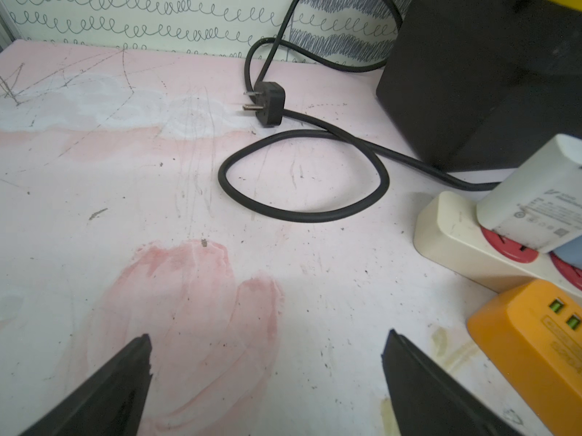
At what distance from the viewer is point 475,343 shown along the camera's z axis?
17.3 centimetres

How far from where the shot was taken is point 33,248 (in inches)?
5.76

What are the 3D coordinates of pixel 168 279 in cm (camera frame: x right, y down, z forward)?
(-8.0, 3.7, 15.4)

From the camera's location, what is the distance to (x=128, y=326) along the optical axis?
0.442 ft

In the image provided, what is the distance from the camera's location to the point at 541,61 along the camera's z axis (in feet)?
0.521

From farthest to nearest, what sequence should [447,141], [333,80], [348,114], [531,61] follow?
[333,80], [348,114], [447,141], [531,61]

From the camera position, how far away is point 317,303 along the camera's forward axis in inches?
6.50

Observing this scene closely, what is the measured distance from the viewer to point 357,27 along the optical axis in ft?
1.191

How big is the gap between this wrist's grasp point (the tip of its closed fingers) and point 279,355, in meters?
0.054

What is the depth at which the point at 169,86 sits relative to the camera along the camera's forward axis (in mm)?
270

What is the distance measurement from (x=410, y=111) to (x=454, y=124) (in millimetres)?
59

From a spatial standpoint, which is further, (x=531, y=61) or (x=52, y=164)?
(x=52, y=164)

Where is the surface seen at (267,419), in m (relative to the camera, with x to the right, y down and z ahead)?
(-0.013, 0.096, 0.127)

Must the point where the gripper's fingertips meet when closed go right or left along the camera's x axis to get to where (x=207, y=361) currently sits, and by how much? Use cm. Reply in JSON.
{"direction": "left", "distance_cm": 3.8}

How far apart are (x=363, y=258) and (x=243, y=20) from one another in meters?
0.344

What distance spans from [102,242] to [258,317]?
4.63 inches

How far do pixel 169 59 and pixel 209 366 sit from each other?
338mm

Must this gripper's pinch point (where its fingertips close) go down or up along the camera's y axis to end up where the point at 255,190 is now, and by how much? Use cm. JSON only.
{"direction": "up", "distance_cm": 7.1}

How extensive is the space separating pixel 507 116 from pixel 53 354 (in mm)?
338

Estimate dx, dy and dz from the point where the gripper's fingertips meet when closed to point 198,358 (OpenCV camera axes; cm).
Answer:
(-4.3, 2.5, 3.8)

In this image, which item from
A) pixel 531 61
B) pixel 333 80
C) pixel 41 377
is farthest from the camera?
pixel 333 80

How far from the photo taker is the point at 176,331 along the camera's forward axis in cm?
13.9

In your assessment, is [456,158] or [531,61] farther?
[456,158]

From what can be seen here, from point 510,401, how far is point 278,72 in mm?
361

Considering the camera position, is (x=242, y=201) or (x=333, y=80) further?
(x=333, y=80)

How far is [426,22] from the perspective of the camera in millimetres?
230

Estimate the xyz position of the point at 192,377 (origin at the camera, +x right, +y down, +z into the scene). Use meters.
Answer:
(-0.053, 0.080, 0.129)
